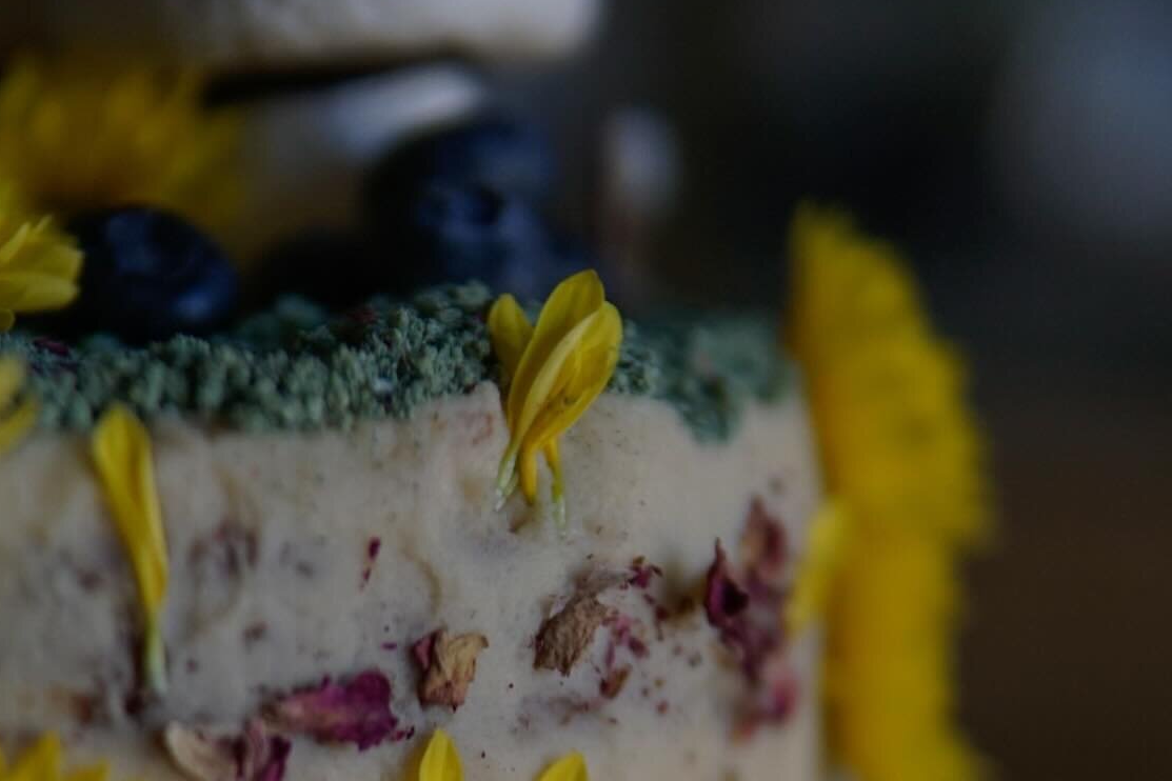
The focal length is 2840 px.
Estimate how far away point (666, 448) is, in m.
0.215
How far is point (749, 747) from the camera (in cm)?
23.0
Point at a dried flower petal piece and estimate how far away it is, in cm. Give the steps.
Position in the image: (138, 523)
Endpoints: (115, 406), (164, 686)
Apparent size = sqrt((164 - 115)^2 + (686 - 406)^2) = 284 px
Actual size ≈ 1.9 cm
Distance from the camera = focal length * actual size / apparent size = 2840 * 1.9 / 284 = 19.0 cm
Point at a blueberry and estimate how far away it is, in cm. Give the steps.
Position in the image: (471, 241)
Endpoints: (376, 234), (575, 251)
Apparent size = sqrt((575 - 376)^2 + (251 - 234)^2) = 200 px
Actual size ≈ 1.6 cm
Distance from the camera = focal length * actual size / apparent size = 2840 * 1.6 / 200 = 22.7 cm
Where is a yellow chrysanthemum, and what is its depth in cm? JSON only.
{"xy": [888, 527], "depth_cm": 26.3}
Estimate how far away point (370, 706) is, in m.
0.201
